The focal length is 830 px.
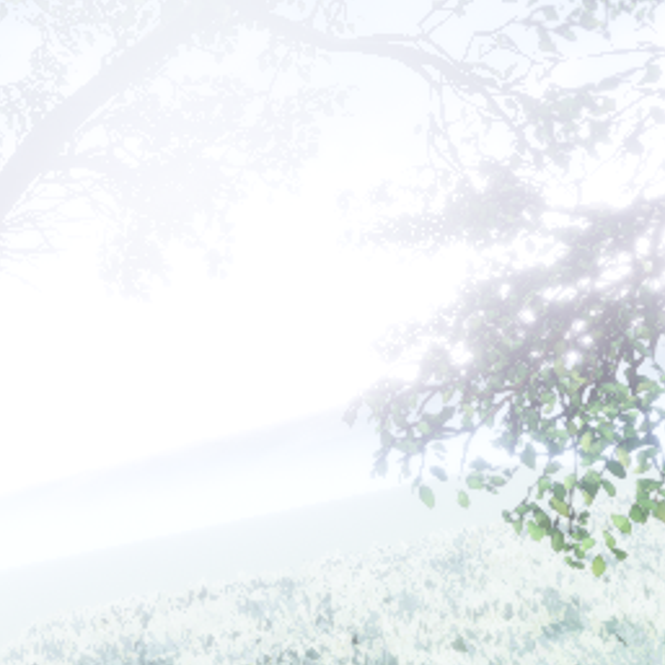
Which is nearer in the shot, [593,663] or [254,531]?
[593,663]

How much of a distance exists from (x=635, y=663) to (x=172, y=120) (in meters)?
16.8

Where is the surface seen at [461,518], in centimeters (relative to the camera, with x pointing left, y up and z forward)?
(-652, -980, 5093)

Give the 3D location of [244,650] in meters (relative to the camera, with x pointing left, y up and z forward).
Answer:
(2.91, -9.09, 26.25)

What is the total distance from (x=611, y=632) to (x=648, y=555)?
6024 mm

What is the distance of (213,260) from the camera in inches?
385

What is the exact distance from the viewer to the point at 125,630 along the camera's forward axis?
31.5 m

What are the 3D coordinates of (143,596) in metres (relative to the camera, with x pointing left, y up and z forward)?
(9.25, -12.08, 40.58)

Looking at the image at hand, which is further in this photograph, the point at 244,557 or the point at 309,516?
the point at 309,516

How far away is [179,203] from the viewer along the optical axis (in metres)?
9.13

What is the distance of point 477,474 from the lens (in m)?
6.55

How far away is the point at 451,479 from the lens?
77.6 meters

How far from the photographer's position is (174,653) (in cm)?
2807

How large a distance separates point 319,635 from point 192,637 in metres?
5.05

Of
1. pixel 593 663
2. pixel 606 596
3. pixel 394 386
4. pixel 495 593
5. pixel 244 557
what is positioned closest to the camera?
pixel 394 386

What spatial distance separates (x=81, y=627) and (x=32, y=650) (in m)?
4.87

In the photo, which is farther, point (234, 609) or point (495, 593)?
point (234, 609)

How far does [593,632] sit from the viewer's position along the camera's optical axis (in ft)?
79.4

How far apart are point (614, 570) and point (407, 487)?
50736 millimetres

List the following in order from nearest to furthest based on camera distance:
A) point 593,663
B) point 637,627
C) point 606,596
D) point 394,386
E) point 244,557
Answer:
point 394,386 < point 593,663 < point 637,627 < point 606,596 < point 244,557

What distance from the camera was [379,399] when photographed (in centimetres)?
704

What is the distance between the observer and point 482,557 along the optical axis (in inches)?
1374

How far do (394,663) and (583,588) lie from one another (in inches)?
287
